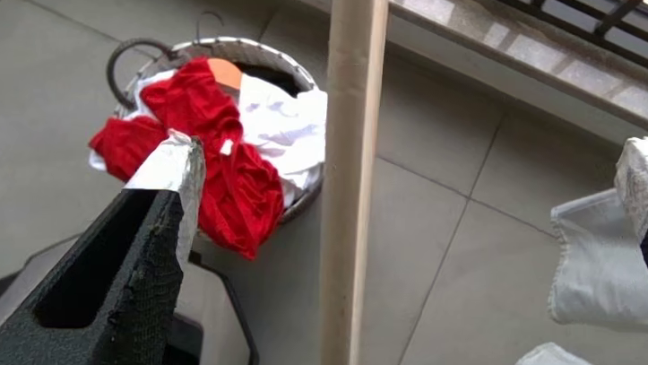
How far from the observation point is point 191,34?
1418mm

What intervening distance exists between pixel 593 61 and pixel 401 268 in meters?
0.605

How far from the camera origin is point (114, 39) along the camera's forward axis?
56.08 inches

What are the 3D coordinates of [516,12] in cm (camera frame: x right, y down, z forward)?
(38.1, -33.5, 111.7)

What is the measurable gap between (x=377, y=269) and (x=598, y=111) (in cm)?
58.4

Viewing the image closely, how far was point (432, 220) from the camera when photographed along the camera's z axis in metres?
1.346

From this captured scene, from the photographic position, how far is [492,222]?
1339mm

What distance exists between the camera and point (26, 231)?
137.9 centimetres

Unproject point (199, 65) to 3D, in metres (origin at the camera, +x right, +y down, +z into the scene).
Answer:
(-0.206, -0.198, 1.001)

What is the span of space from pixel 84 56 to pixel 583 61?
44.17 inches

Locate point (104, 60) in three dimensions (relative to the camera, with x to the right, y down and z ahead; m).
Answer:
(-0.515, -0.289, 1.421)

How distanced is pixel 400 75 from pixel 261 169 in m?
0.570

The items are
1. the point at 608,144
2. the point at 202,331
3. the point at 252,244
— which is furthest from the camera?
the point at 608,144

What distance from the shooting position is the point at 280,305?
1336 mm

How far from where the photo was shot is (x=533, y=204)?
1341mm

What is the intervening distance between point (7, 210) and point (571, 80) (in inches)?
49.65

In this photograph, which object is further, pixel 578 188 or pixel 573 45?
pixel 578 188

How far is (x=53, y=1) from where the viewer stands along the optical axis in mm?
1445

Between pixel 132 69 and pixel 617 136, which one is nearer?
pixel 617 136

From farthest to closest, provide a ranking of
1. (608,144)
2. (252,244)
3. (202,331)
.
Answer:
(608,144) > (202,331) > (252,244)

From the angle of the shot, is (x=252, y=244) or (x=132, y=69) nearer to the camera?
(x=252, y=244)

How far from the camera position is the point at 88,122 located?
4.602ft

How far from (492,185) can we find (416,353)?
0.426 m
